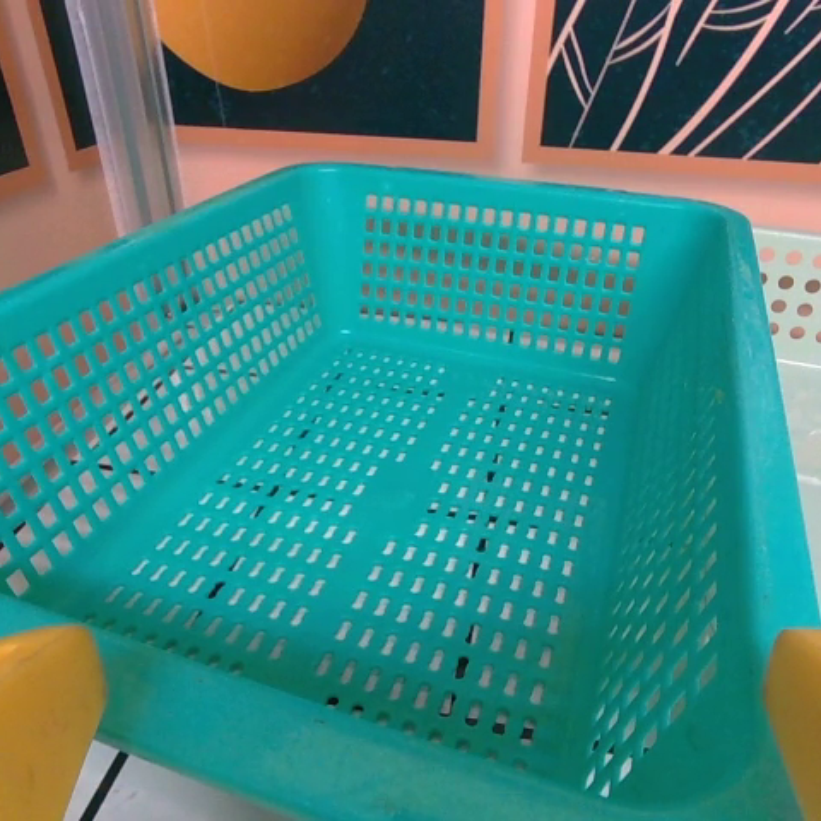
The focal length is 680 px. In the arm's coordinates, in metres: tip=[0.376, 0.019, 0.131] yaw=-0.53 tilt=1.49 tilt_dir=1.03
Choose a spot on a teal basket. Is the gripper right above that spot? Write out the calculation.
Teal basket: pixel (702, 428)
Going straight down, the gripper lands at: (430, 735)
Offset right in the picture ≈ 0.089 m
Offset up in the picture ≈ 0.123 m
Picture right, in the arm's axes = (cos(yaw), sin(yaw)) = (cos(-0.53), sin(-0.53)) = (0.863, -0.506)
Picture up, in the arm's axes = (-sin(yaw), cos(yaw)) = (0.506, 0.863)
Move = offset right × picture right + offset up × picture up = 0.089 × (0.863, -0.506) + 0.123 × (0.506, 0.863) = (0.139, 0.061) m
Target = tip + move = (0.376, 0.019) + (0.139, 0.061) = (0.515, 0.080) m
Distance to move = √(0.139² + 0.061²) = 0.152 m
Lined up (within 0.02 m)? 0.152 ≥ 0.02, so no
